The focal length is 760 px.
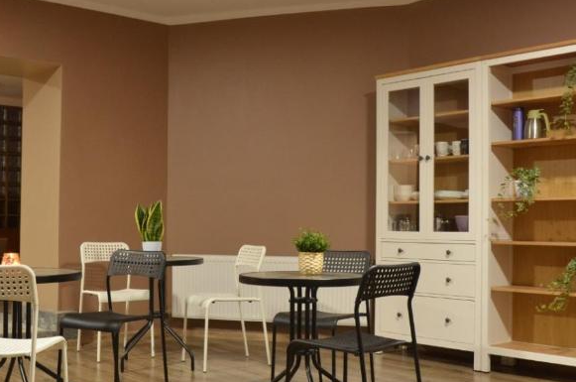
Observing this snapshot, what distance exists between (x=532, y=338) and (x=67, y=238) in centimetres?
365

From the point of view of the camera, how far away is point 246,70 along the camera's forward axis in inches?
262

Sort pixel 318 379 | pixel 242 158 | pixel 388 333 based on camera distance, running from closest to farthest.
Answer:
pixel 318 379, pixel 388 333, pixel 242 158

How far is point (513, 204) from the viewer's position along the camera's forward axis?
203 inches

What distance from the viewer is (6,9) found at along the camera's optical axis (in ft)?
19.4

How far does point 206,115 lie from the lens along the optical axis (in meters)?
6.78

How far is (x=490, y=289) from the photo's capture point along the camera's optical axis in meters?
5.01

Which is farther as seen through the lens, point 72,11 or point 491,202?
point 72,11

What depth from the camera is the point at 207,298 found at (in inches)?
203

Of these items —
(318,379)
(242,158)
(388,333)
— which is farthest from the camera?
(242,158)

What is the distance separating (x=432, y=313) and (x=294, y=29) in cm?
269

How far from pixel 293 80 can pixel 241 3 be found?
0.78 meters

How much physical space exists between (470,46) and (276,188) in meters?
1.98

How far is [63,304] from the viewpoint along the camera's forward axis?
6150 millimetres

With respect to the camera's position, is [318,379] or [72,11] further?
[72,11]

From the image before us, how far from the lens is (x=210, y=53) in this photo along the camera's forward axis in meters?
6.77

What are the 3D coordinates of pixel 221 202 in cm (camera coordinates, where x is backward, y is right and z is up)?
(-669, -58, -10)

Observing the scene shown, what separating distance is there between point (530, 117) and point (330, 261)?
1.73 meters

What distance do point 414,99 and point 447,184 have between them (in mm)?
664

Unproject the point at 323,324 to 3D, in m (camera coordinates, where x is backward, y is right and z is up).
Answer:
(-4.35, 0.20, -0.76)

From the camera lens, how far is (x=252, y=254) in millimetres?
5631

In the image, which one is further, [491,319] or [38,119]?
[38,119]

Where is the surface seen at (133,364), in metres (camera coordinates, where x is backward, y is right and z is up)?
(-5.18, -1.05, -1.18)
